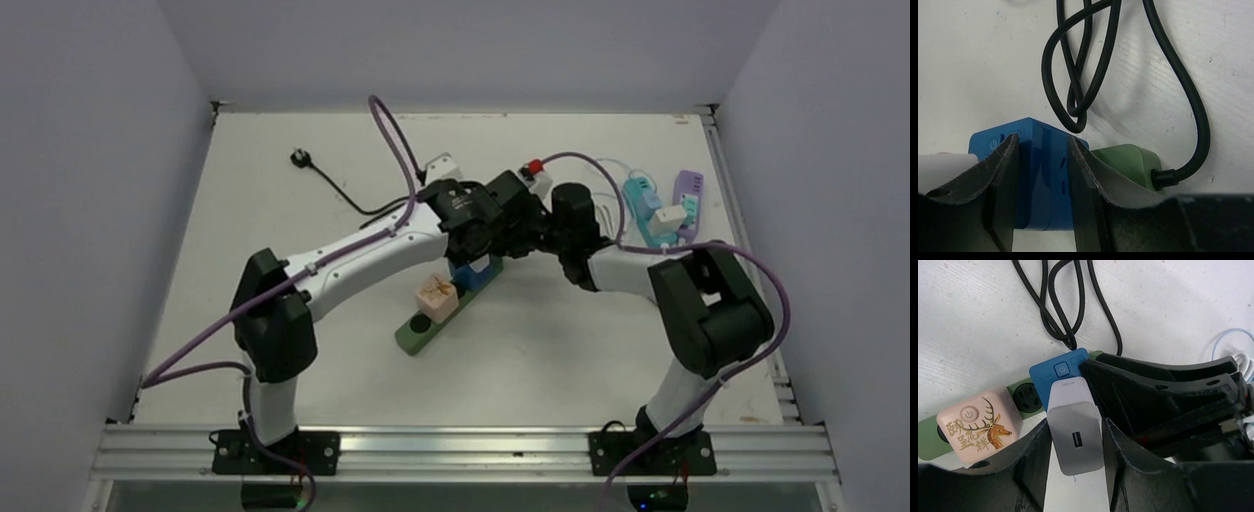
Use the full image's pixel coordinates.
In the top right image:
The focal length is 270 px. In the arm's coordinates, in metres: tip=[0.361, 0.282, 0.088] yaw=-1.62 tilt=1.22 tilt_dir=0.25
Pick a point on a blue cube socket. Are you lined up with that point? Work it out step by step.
Blue cube socket: pixel (1041, 196)
Where the gripper would land if it went straight down: (1044, 142)
Offset right in the picture ≈ -0.001 m
Offset up in the picture ≈ -0.028 m
Picture right, in the arm's axes = (cos(yaw), sin(yaw)) = (cos(-1.62), sin(-1.62)) = (-0.049, -0.999)
Picture up, in the arm's axes = (-sin(yaw), cos(yaw)) = (0.999, -0.049)
Move = offset right * picture right + offset up * picture up = -0.001 * (-0.049, -0.999) + (-0.028) * (0.999, -0.049) = (-0.028, 0.002) m
New position = tip + move = (0.361, 0.282) + (-0.028, 0.002) = (0.333, 0.284) m
Length of the move = sqrt((-0.028)^2 + 0.002^2) = 0.028 m
Lined up (within 0.02 m)? 0.028 >= 0.02, so no
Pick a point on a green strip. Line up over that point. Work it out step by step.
Green strip: pixel (1125, 160)
Where the gripper would land if it went straight down: (1044, 142)
Offset right in the picture ≈ 0.021 m
Offset up in the picture ≈ -0.009 m
Picture right, in the arm's axes = (cos(yaw), sin(yaw)) = (cos(-1.62), sin(-1.62)) = (-0.049, -0.999)
Picture up, in the arm's axes = (-sin(yaw), cos(yaw)) = (0.999, -0.049)
Move = offset right * picture right + offset up * picture up = 0.021 * (-0.049, -0.999) + (-0.009) * (0.999, -0.049) = (-0.010, -0.021) m
New position = tip + move = (0.361, 0.282) + (-0.010, -0.021) = (0.351, 0.261) m
Length of the move = sqrt((-0.010)^2 + (-0.021)^2) = 0.023 m
Lined up to begin with (within 0.02 m)? 0.023 >= 0.02, so no
